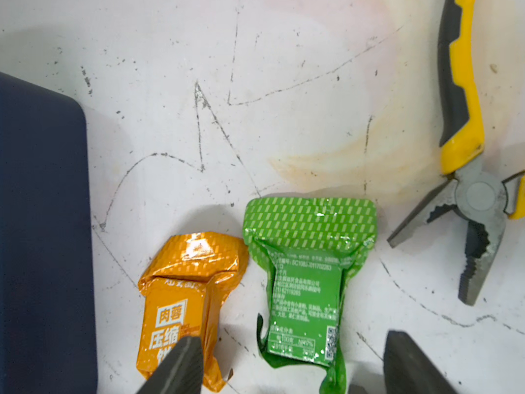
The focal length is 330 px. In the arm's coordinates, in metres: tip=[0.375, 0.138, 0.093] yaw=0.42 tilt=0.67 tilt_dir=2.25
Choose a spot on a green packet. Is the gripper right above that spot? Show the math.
Green packet: at (309, 238)
Spot straight below the gripper: (317, 307)
Gap right in the image ≈ -0.004 m
Gap up in the image ≈ 0.029 m
Image right, in the arm's axes = (cos(yaw), sin(yaw)) = (cos(0.42), sin(0.42)) = (0.913, 0.408)
Image up, in the arm's axes = (-sin(yaw), cos(yaw)) = (-0.408, 0.913)
Move = gap right · image right + gap up · image up = -0.004 · (0.913, 0.408) + 0.029 · (-0.408, 0.913) = (-0.015, 0.025) m
Target = tip + move = (0.375, 0.138) + (-0.015, 0.025) = (0.360, 0.163) m
Distance to move = √((-0.015)² + 0.025²) = 0.029 m
Lined up (within 0.02 m)? 0.029 ≥ 0.02, so no
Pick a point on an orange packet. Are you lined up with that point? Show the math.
Orange packet: at (194, 273)
Spot straight below the gripper: (317, 307)
Gap right in the image ≈ -0.065 m
Gap up in the image ≈ 0.012 m
Image right, in the arm's axes = (cos(yaw), sin(yaw)) = (cos(0.42), sin(0.42)) = (0.913, 0.408)
Image up, in the arm's axes = (-sin(yaw), cos(yaw)) = (-0.408, 0.913)
Move = gap right · image right + gap up · image up = -0.065 · (0.913, 0.408) + 0.012 · (-0.408, 0.913) = (-0.064, -0.016) m
Target = tip + move = (0.375, 0.138) + (-0.064, -0.016) = (0.311, 0.122) m
Distance to move = √((-0.064)² + (-0.016)²) = 0.066 m
Lined up (within 0.02 m)? 0.066 ≥ 0.02, so no
